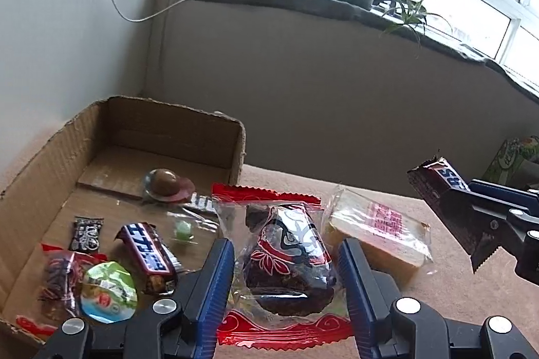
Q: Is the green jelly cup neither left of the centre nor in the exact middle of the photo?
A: No
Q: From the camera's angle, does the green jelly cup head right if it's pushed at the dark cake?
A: Yes
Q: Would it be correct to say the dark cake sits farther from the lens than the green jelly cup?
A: No
